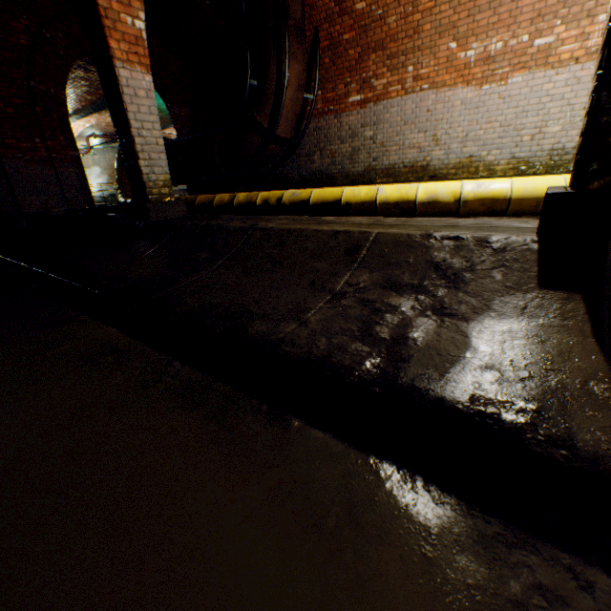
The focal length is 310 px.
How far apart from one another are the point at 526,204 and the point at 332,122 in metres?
5.56

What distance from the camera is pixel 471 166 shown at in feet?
19.9

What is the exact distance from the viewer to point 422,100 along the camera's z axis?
617cm

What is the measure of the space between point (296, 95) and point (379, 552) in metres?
7.93

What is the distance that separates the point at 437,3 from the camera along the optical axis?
5352 mm

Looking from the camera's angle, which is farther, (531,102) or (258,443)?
(531,102)

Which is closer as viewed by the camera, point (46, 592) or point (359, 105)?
point (46, 592)

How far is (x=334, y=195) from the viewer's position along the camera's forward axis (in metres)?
4.24

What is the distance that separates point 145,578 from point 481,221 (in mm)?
2751

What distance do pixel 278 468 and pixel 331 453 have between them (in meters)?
0.18

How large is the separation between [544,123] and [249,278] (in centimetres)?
612

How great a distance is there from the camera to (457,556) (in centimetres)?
73

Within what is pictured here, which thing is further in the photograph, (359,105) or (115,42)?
(359,105)

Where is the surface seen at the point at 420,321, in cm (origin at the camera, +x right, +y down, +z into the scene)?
(57, 8, 151)

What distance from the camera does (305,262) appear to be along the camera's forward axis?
7.53 ft

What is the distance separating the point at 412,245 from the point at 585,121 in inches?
40.1

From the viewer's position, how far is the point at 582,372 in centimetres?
109

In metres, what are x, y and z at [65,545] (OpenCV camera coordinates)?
(-0.64, 0.64, 0.81)

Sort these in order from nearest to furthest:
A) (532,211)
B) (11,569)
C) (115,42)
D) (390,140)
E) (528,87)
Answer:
(11,569), (532,211), (115,42), (528,87), (390,140)

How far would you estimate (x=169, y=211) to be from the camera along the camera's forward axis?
14.7 feet

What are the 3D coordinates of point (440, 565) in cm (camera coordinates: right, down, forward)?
(32, 61, 72)

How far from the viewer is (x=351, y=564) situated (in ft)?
2.39

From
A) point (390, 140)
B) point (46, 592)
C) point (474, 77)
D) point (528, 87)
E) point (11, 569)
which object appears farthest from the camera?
point (390, 140)
